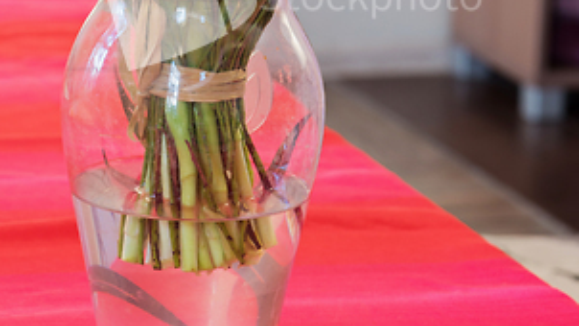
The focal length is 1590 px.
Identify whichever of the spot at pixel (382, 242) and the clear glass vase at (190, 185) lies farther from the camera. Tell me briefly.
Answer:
the spot at pixel (382, 242)
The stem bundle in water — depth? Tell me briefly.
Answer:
Looks like 94.7 cm.
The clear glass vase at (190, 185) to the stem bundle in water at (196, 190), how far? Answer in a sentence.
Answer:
My estimate is 0.5 cm.
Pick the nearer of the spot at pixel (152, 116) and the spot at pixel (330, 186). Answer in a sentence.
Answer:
That would be the spot at pixel (152, 116).
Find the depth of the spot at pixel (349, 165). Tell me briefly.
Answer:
135.9 cm.
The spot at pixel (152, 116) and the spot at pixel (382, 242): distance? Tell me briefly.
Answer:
Just about 33.2 cm.
